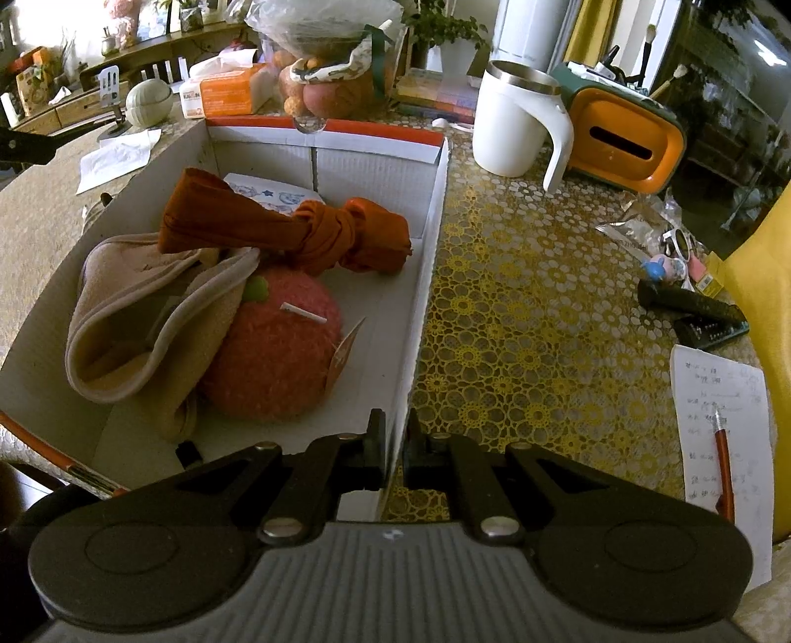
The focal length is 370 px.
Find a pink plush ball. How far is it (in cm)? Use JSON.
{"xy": [267, 371], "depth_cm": 18.5}
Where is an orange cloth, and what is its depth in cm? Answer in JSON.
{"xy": [361, 237], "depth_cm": 24.2}
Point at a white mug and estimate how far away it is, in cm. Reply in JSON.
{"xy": [520, 106], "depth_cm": 31.9}
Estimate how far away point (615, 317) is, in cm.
29.8
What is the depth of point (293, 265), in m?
0.211
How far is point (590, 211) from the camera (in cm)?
39.4
